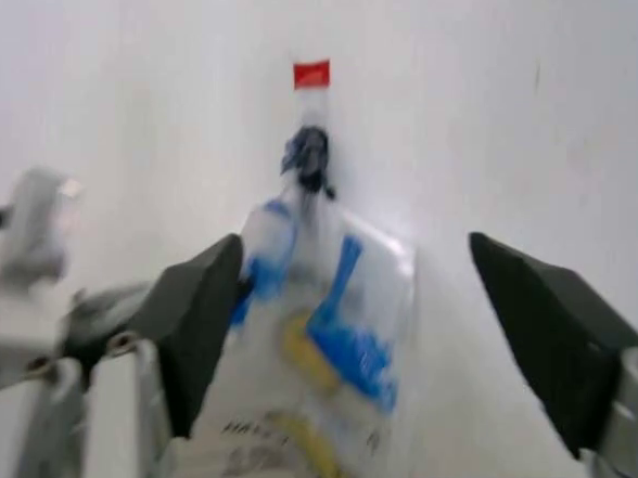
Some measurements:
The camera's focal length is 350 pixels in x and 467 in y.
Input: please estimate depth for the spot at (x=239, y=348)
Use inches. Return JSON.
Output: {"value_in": 21.7}
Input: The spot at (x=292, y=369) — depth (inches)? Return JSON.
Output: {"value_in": 21.5}
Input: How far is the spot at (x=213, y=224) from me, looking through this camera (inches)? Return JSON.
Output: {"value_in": 21.8}
